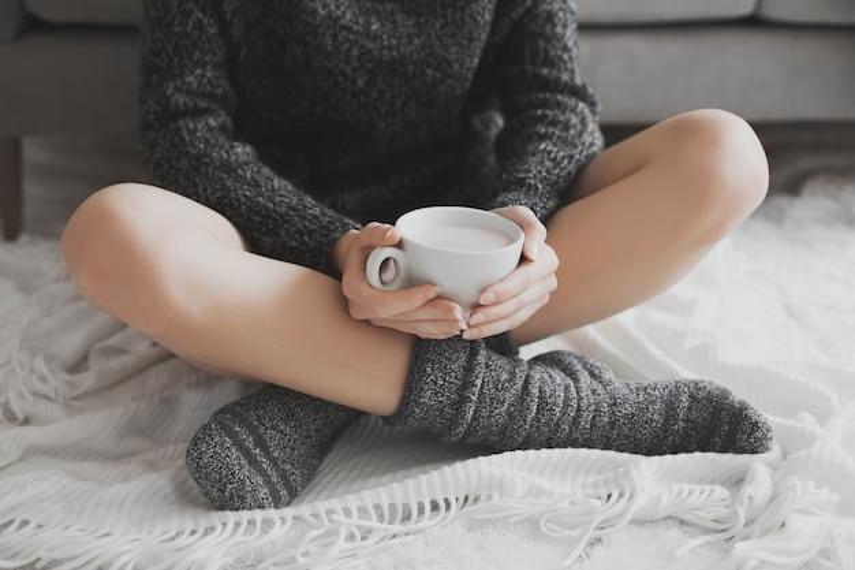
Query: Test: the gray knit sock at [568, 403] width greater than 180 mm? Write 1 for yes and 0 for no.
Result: 0
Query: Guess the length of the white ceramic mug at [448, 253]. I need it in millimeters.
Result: 131 mm
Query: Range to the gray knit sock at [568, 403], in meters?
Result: 1.357 m
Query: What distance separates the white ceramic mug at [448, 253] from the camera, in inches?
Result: 48.4 in
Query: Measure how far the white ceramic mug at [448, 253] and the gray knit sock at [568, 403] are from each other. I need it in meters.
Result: 0.215 m
